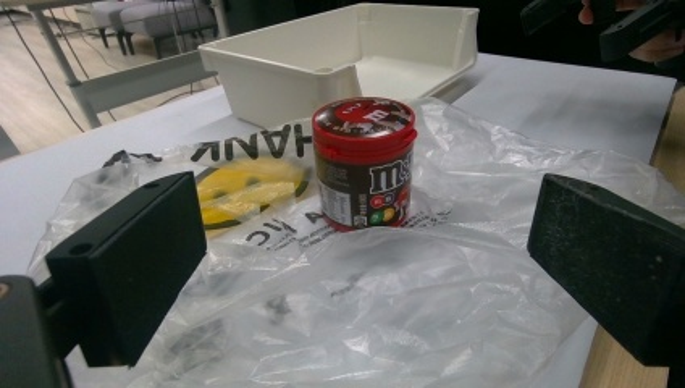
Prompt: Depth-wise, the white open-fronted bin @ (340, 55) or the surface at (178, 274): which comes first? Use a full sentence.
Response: Between the white open-fronted bin @ (340, 55) and the surface at (178, 274), the one that comes first in depth is the surface at (178, 274).

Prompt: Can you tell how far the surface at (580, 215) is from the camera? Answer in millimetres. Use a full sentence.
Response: The range from the camera to the surface at (580, 215) is 79 mm.

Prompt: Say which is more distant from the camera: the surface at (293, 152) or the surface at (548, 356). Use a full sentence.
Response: Of the surface at (293, 152) and the surface at (548, 356), the more remote from the camera is the surface at (293, 152).

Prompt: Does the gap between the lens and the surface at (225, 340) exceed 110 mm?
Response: Yes.

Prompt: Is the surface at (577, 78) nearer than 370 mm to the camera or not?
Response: No.

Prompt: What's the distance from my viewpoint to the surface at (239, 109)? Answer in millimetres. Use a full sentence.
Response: Relative to the camera, the surface at (239, 109) sits at a depth of 391 mm.

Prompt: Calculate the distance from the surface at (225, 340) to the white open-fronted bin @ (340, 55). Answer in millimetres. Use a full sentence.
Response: The white open-fronted bin @ (340, 55) lies at a distance from the surface at (225, 340) of about 460 mm.

